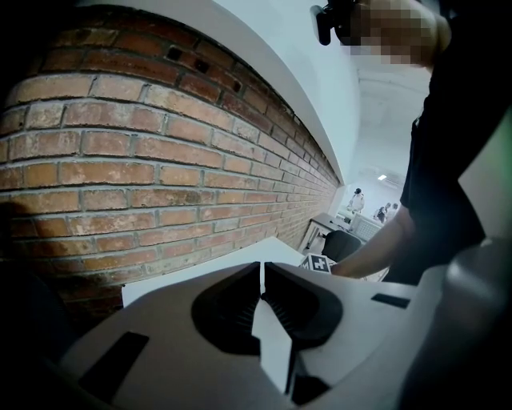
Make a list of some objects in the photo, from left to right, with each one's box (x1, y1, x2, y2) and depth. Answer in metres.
grey desk: [298, 213, 350, 252], 1.422 m
black chair: [322, 231, 362, 262], 1.168 m

